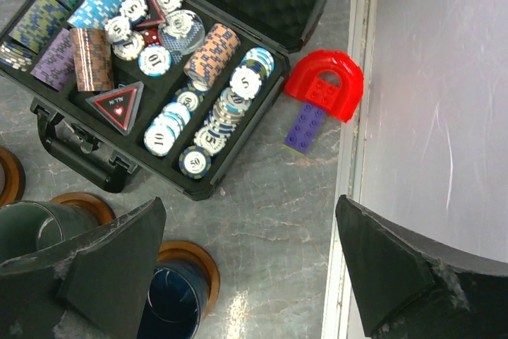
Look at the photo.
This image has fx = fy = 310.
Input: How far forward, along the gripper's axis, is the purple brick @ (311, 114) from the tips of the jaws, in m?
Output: approximately 0.228 metres
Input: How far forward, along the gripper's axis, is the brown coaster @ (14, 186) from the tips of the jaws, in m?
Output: approximately 0.151 metres
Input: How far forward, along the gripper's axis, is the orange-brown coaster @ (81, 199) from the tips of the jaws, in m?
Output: approximately 0.139 metres
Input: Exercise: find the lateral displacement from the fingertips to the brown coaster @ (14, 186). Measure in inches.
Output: 12.2 inches left
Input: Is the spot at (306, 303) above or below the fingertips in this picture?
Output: below
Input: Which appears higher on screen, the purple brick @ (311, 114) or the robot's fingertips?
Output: the purple brick @ (311, 114)
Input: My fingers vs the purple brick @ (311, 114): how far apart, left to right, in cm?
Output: 7.8 centimetres right
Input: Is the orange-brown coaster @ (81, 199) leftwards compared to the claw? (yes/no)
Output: yes
